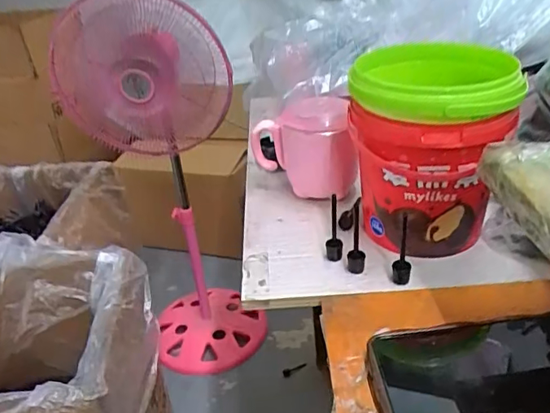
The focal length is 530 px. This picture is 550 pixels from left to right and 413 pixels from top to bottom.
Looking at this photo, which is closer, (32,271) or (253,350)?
(32,271)

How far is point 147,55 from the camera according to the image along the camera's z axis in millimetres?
985

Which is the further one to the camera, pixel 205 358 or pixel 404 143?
pixel 205 358

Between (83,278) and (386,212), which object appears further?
(83,278)

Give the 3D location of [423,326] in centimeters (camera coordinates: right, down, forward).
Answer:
(10.5, 8.5, 37.4)

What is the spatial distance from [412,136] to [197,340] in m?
1.083

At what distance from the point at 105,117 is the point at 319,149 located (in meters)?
0.682

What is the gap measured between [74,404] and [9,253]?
1.187ft

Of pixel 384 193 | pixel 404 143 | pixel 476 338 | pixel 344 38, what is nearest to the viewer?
pixel 404 143

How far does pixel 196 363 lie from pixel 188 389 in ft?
0.285

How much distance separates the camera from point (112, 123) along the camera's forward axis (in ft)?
3.528

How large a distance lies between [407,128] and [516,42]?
0.194m

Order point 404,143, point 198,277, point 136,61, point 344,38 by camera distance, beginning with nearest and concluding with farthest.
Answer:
1. point 404,143
2. point 344,38
3. point 136,61
4. point 198,277

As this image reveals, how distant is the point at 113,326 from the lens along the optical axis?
2.522ft

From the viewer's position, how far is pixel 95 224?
1.231 meters

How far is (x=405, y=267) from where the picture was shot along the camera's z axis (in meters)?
0.419

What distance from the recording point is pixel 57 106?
161.2 cm

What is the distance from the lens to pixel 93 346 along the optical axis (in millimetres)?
765

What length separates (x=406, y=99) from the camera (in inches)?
14.98

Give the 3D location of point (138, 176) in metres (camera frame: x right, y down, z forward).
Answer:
(-0.408, -0.091, 1.578)

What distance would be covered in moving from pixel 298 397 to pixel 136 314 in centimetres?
52.5

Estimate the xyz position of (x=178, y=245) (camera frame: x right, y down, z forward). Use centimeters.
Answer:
(-31.9, 12.8, 174.2)

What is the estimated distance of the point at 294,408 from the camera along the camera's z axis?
119.0 cm
